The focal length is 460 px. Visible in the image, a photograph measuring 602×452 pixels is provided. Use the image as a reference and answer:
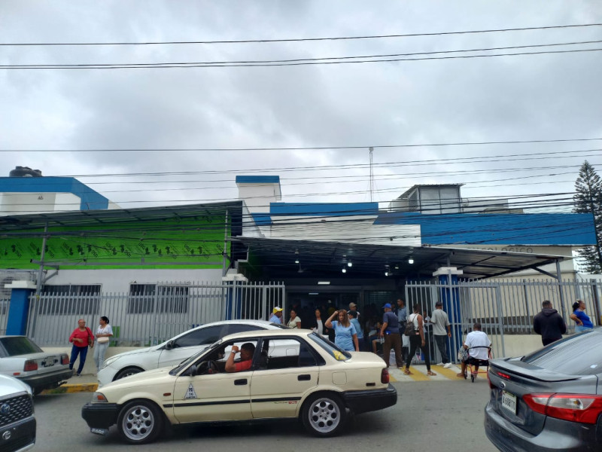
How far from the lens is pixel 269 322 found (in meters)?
10.2

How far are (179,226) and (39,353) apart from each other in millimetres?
6778

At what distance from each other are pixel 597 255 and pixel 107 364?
104 feet

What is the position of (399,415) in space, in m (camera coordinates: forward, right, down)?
(7.18, 1.54, 2.94)

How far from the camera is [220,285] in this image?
13297 mm

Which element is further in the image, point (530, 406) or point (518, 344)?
point (518, 344)

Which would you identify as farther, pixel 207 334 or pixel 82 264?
pixel 82 264

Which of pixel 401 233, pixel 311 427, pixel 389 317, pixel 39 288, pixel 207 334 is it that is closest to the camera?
pixel 311 427

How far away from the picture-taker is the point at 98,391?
6.25 meters

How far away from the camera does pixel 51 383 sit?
9547mm

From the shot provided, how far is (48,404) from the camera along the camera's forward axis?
361 inches

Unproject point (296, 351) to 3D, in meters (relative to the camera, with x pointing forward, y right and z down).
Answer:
(6.38, -0.06, 1.73)

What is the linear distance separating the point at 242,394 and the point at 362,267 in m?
13.1

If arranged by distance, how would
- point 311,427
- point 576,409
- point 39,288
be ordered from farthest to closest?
point 39,288 → point 311,427 → point 576,409

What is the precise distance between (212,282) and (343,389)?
371 inches

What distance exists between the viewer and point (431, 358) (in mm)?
12742

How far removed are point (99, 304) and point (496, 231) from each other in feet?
66.2

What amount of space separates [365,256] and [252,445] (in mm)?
10541

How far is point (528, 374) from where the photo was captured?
12.8 feet

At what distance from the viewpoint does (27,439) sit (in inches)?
193

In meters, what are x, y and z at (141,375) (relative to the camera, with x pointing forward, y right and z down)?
(6.54, -2.25, 2.11)

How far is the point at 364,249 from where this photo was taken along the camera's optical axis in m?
14.3
